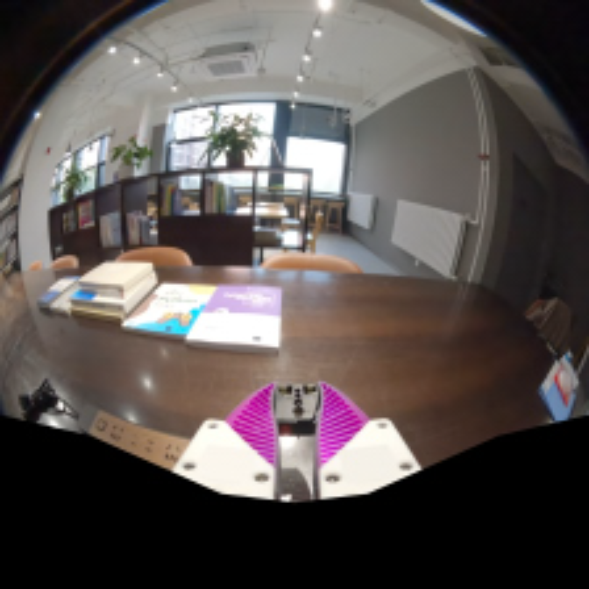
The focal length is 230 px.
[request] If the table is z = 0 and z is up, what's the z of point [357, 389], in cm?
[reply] 0.0 cm
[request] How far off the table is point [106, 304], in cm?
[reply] 4.1 cm
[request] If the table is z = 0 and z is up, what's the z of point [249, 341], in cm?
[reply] 2.0 cm
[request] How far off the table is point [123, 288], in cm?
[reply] 7.7 cm
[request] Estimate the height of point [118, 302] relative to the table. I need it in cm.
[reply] 5.0 cm
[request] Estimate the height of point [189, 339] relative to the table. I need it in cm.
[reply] 1.7 cm
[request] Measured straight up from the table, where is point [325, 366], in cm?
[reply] 0.0 cm
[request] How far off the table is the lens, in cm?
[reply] 30.8 cm
